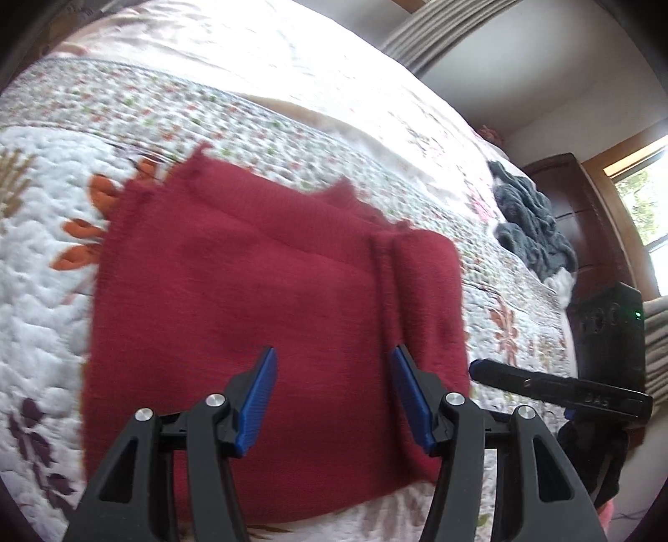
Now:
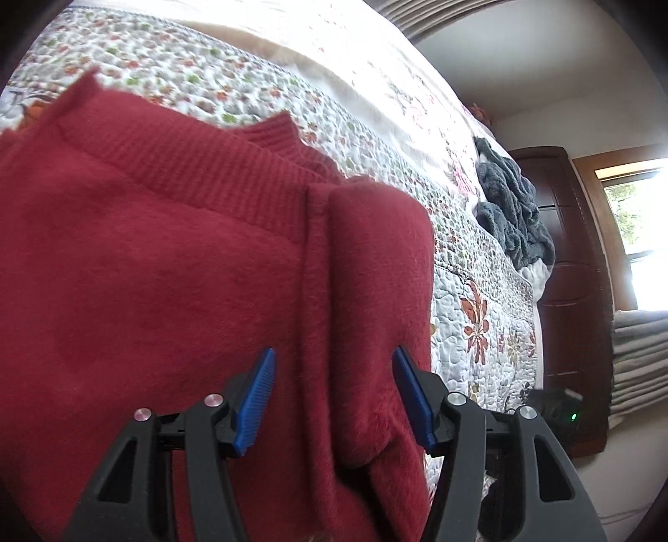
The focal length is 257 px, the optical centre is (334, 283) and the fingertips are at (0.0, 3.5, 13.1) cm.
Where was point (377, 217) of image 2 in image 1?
[422, 253]
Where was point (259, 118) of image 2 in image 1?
[326, 183]
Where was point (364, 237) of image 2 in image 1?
[415, 268]
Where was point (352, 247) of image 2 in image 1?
[408, 276]
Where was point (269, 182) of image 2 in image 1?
[348, 233]
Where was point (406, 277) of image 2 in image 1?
[445, 296]
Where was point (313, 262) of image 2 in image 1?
[384, 286]
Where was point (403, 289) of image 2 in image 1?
[444, 306]
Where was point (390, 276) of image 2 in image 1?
[435, 296]
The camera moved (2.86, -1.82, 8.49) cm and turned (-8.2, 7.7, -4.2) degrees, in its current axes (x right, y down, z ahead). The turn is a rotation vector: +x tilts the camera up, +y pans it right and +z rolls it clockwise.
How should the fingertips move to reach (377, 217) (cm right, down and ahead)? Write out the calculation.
Match in image 1: (422, 253)
Lens distortion: too large to triangulate
Estimated depth ~ 15.9 cm
Right of the camera ~ 2.8 cm
Down from the camera ~ -4.3 cm
From the fingertips = (right, down, depth) - fingertips = (2.8, -4.3, 15.9) - (0.0, 3.5, 13.1) = (2.8, -7.8, 2.8) cm
Between the fingers? no
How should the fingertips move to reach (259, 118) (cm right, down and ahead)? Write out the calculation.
Match in image 1: (326, 183)
Lens distortion: too large to triangulate
Estimated depth ~ 18.6 cm
Right of the camera ~ -6.6 cm
Down from the camera ~ -14.7 cm
From the fingertips = (right, down, depth) - fingertips = (-6.6, -14.7, 18.6) - (0.0, 3.5, 13.1) = (-6.6, -18.2, 5.5) cm
Between the fingers? no
